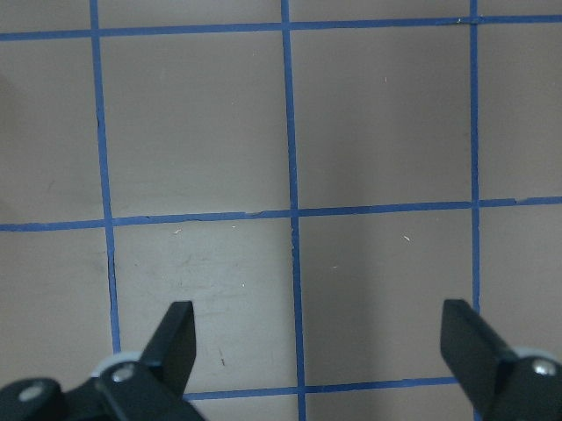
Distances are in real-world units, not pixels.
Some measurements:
Between point (163,162) and point (538,302), the distance is 0.533 meters.
As the crow flies, point (398,201) to point (331,328) is 0.190 meters.
The distance between the camera and point (142,306) comes out to 0.536 meters.
Point (163,162) sits 0.525 meters from the camera.
The depth of point (538,302) is 0.554 meters.
Relative to the camera, point (71,246) sits at a depth of 0.527 meters.
